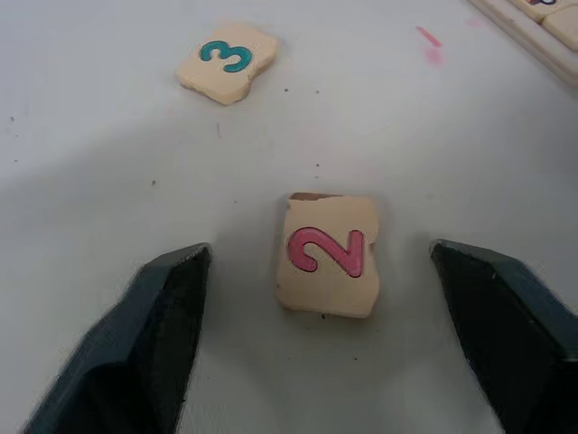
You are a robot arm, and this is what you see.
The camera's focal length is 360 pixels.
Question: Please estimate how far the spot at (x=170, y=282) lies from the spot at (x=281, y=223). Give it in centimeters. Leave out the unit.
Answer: 4.2

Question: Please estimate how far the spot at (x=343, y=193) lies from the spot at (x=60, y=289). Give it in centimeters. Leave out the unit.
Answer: 8.6

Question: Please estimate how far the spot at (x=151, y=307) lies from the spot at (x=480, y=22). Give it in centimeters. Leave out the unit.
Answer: 16.6

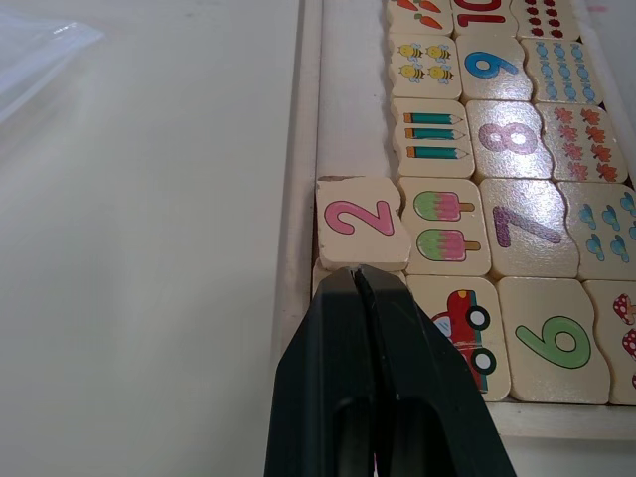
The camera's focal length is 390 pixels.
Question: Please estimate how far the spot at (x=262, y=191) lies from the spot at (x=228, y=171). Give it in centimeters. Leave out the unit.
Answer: 1.6

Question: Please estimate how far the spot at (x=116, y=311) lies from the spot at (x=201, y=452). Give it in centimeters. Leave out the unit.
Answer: 4.8

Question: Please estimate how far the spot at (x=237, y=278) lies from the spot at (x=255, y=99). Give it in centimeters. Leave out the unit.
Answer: 7.4

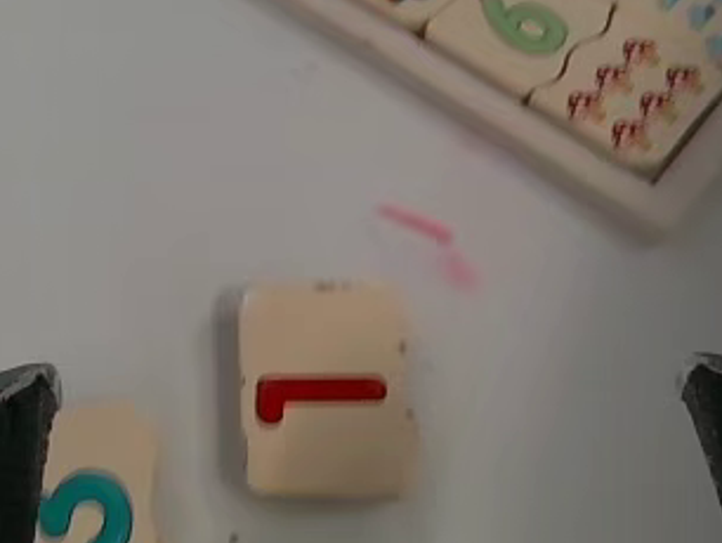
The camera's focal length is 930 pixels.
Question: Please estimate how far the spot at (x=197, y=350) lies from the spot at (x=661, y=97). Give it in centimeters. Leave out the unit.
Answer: 10.6

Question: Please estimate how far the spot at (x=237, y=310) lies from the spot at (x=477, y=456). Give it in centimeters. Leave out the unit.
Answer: 4.6

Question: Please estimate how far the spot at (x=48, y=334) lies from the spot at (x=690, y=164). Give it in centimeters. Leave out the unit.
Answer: 12.4

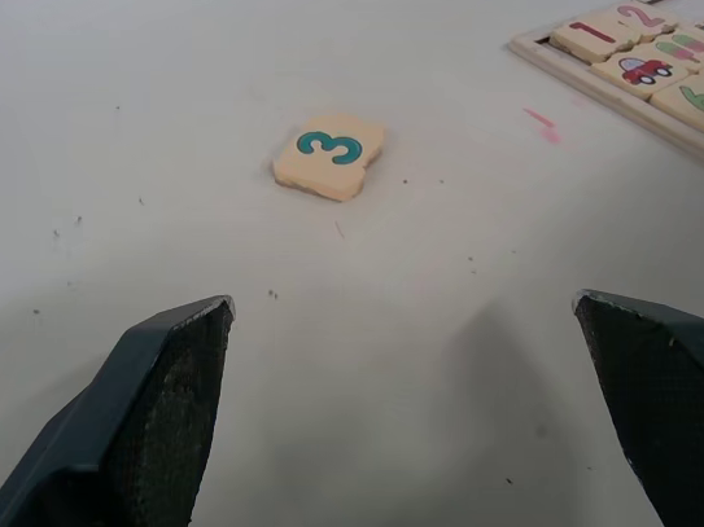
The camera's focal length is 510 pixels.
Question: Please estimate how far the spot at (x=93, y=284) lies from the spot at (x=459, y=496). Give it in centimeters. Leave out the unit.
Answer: 9.6

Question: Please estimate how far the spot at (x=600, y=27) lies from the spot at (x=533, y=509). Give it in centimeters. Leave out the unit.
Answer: 21.5

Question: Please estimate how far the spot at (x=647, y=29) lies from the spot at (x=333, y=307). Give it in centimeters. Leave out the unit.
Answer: 21.1

